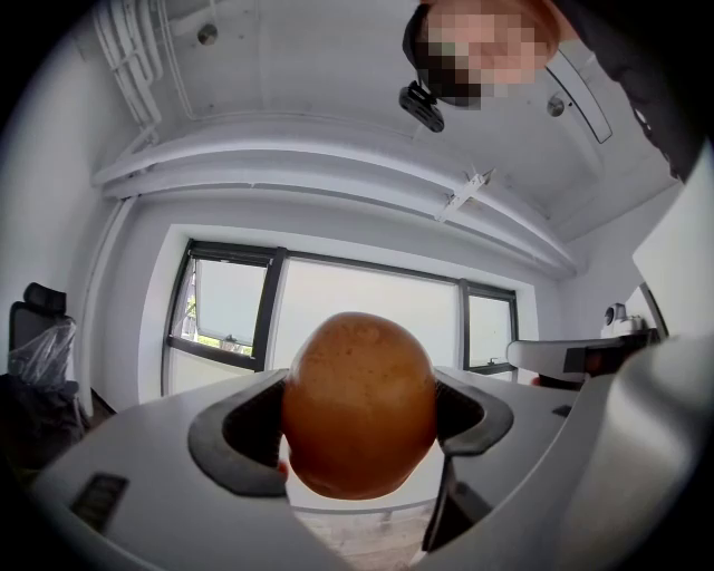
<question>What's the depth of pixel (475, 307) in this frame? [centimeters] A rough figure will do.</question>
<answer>149 centimeters.</answer>
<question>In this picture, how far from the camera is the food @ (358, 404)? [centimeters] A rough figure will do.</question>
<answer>6 centimeters.</answer>
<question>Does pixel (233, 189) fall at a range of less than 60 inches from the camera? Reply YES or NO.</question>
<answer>YES.</answer>
